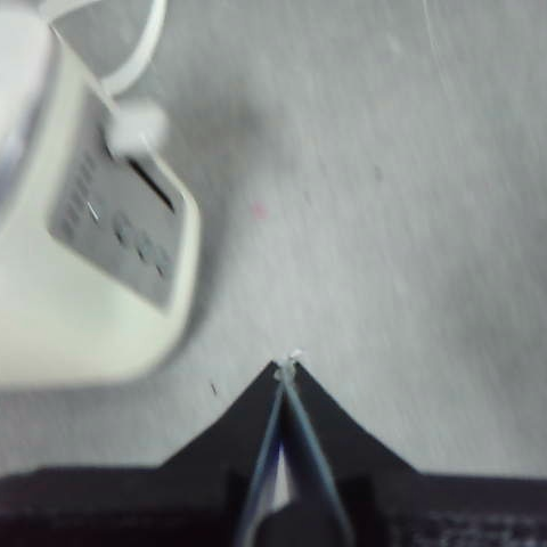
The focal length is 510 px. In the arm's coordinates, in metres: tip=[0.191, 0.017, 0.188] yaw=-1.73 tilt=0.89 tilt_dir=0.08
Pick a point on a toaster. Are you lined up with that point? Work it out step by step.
Toaster: at (46, 228)
Spot straight below the gripper: (381, 464)
Error right in the picture ≈ -0.117 m
Error up in the picture ≈ 0.078 m
Picture right, in the arm's axes = (cos(yaw), sin(yaw)) = (cos(-1.73), sin(-1.73)) = (-0.159, -0.987)
Picture up, in the arm's axes = (-sin(yaw), cos(yaw)) = (0.987, -0.159)
Move = error right * picture right + error up * picture up = -0.117 * (-0.159, -0.987) + 0.078 * (0.987, -0.159) = (0.096, 0.103) m
Target = tip + move = (0.191, 0.017) + (0.096, 0.103) = (0.287, 0.120) m
Distance to move = sqrt(0.096^2 + 0.103^2) = 0.141 m
Lined up (within 0.02 m)? 0.141 >= 0.02, so no
